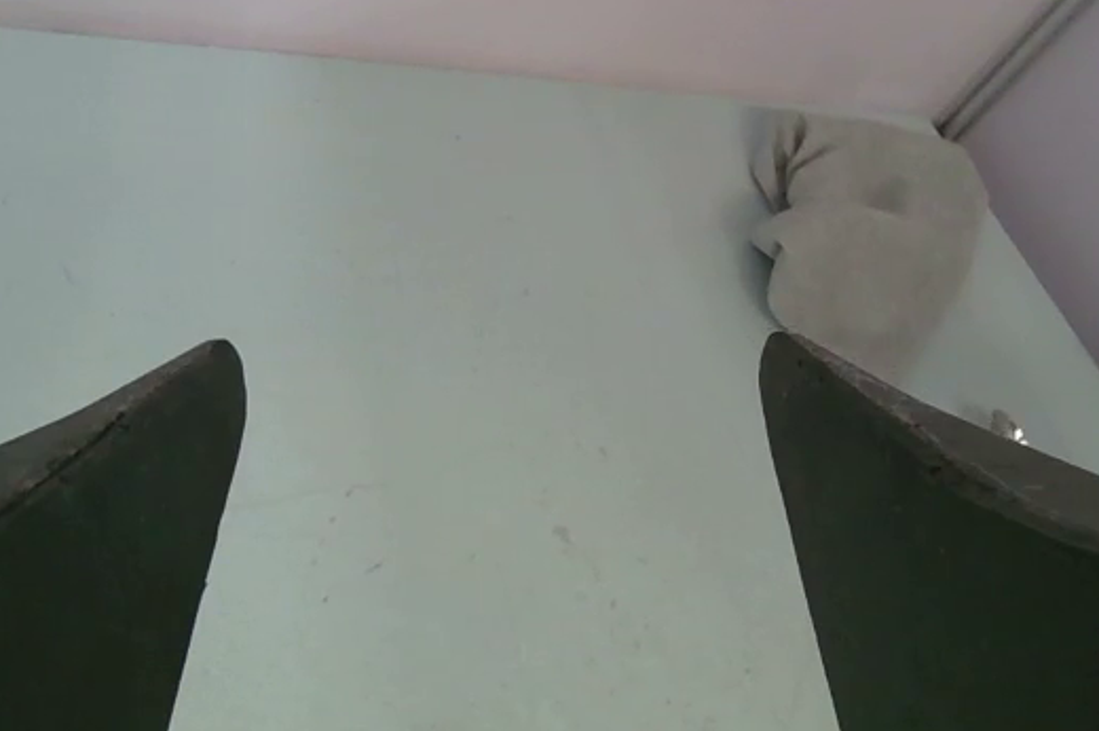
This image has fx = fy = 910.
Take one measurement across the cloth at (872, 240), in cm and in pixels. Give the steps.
Actual span ≈ 20.8 cm
Opposite edges: (760, 189), (962, 281)
Apparent span = √((962 − 760)² + (281 − 189)²) = 222 px
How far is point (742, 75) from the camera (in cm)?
92.5
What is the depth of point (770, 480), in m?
0.654
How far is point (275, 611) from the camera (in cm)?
49.2
